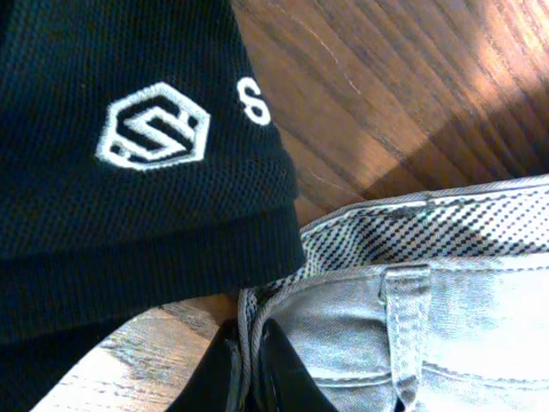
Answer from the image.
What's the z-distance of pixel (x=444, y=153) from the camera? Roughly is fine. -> 104 millimeters
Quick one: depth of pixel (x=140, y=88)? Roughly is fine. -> 60 millimeters
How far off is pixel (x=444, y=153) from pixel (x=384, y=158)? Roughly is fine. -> 20 millimeters
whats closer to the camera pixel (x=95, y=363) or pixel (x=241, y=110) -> pixel (x=241, y=110)
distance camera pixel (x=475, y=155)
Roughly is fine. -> 109 millimeters
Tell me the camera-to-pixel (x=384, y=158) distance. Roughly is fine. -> 97 millimeters
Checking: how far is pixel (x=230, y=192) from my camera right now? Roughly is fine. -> 66 millimeters
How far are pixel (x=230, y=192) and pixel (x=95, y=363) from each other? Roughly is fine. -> 58 millimeters
